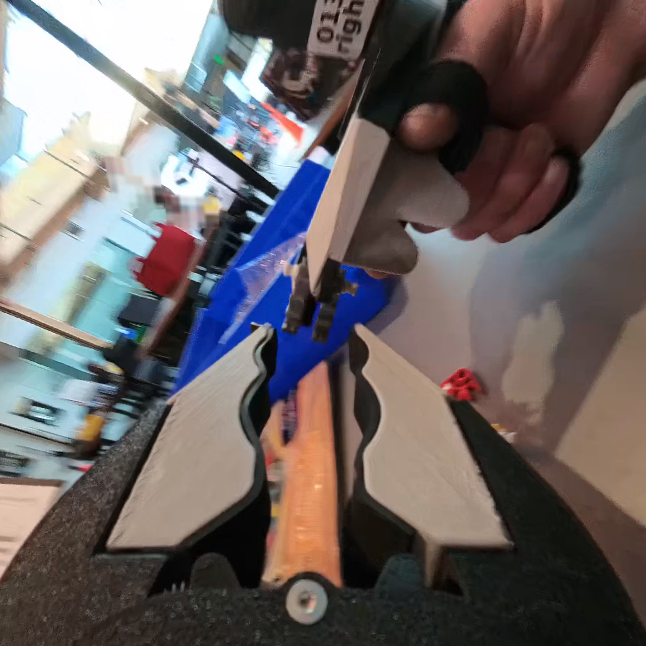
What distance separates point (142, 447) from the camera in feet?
0.254

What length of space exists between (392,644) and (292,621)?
0.044 feet

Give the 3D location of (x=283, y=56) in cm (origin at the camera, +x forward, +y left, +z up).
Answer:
(146.5, 14.7, 94.4)

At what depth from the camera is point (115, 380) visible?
418.2 cm

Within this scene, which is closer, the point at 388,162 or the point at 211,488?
the point at 211,488

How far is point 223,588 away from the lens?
0.166 feet

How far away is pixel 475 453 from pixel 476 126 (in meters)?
0.130

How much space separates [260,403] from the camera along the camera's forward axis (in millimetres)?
99

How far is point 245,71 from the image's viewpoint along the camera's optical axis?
203.88 inches

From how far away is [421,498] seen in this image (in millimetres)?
67

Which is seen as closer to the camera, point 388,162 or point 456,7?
point 388,162

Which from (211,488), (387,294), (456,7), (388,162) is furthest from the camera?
(387,294)

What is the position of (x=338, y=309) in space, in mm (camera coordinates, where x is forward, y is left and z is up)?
(344, -14, 9)

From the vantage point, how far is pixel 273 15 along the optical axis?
20.3cm

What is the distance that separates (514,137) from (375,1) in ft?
0.315

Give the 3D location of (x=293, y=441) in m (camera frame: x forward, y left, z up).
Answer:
(0.327, 0.028, -0.113)

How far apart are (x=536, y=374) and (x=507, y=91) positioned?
13.4cm

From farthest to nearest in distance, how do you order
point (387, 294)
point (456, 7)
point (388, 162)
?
point (387, 294), point (456, 7), point (388, 162)

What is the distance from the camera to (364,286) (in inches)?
12.95

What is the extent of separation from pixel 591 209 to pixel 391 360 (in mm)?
191

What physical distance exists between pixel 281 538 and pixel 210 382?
0.763ft

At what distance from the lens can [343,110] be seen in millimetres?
1341
